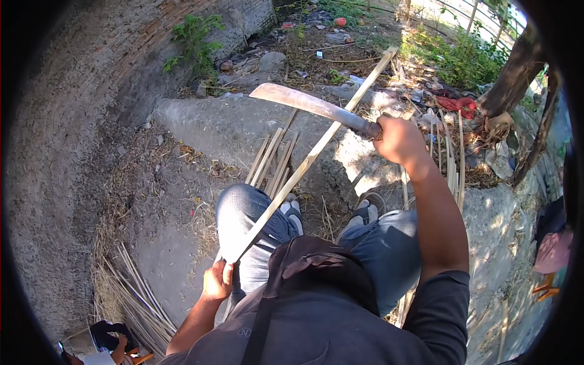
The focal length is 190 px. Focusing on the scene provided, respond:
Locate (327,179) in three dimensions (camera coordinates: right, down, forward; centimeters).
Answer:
(14.7, -2.9, 78.6)

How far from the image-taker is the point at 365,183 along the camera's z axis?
726 millimetres

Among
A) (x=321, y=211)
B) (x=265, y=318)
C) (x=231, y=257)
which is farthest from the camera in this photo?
(x=321, y=211)

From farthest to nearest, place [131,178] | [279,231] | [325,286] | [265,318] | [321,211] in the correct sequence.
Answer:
[131,178] → [321,211] → [279,231] → [325,286] → [265,318]

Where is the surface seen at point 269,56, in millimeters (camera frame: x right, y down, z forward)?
(-225, -1253, 1489)

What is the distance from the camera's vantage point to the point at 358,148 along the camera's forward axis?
2.508 ft

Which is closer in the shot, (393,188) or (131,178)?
(393,188)

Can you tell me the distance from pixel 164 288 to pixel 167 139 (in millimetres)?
909

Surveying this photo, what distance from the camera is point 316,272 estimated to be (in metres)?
0.371

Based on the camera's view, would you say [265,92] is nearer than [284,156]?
Yes

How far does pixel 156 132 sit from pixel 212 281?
115.3 cm

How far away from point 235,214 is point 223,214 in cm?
3.2

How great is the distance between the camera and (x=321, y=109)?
0.362 m

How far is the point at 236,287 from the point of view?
410 mm

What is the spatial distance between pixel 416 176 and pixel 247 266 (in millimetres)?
405

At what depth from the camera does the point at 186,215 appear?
858 mm

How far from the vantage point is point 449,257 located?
0.745 ft

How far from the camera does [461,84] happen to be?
1004 mm

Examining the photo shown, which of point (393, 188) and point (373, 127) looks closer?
point (373, 127)

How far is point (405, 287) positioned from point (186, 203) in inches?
39.75

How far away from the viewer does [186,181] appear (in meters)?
0.928

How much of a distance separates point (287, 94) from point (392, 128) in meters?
0.228

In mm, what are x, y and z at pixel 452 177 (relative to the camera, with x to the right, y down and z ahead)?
(651, -35, 559)
